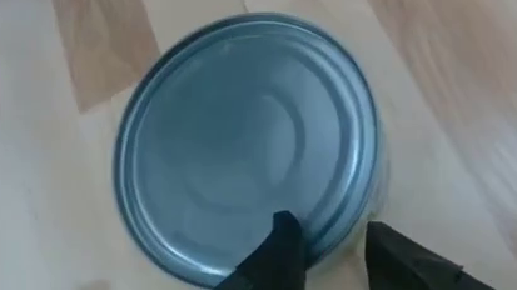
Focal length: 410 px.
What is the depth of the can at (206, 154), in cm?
12.5
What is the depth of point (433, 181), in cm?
13.1
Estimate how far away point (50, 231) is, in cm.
17.2
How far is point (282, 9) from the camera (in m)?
0.164
